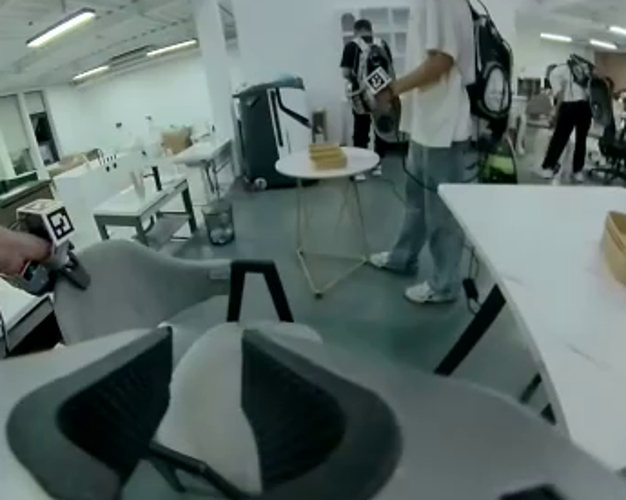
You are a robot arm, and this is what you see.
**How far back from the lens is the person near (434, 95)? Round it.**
The person near (434, 95) sits about 98 cm away.

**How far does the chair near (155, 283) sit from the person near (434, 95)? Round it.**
~116 cm

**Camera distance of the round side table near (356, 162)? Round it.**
125 cm or so.

